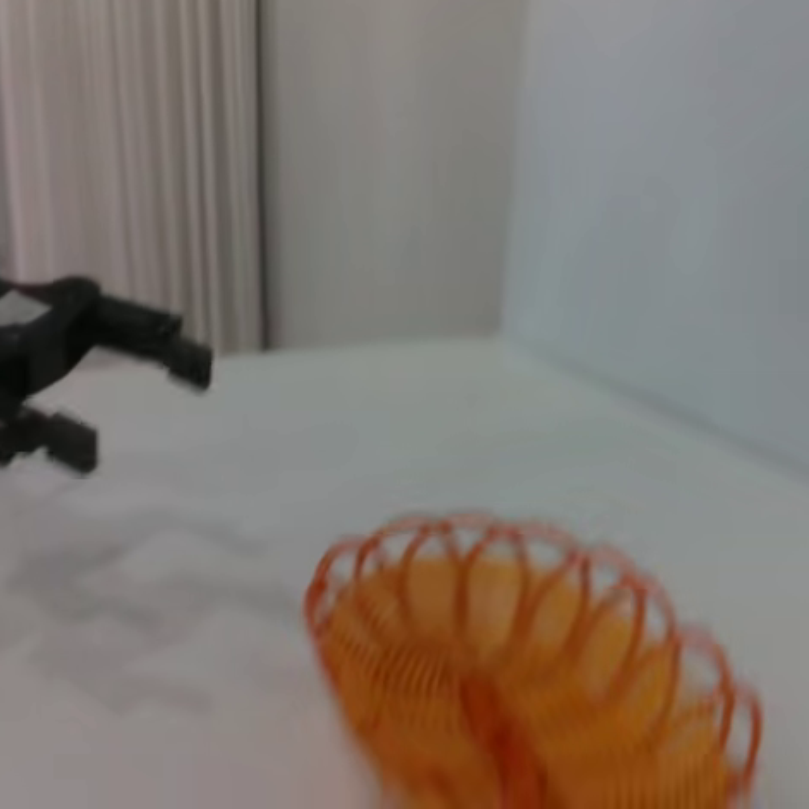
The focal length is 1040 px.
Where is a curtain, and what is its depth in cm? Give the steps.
Position in the image: (127, 157)
Edge pixels: (7, 170), (258, 165)
Span in pixels = √((258 − 7)² + (170 − 165)²) = 251 px
True span ≈ 34.4 cm
Distance = focal length × true span ÷ span in pixels = 1040 × 34.4 ÷ 251 = 142.5 cm
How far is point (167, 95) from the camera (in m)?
1.456
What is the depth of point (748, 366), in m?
0.651
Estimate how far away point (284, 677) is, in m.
0.398
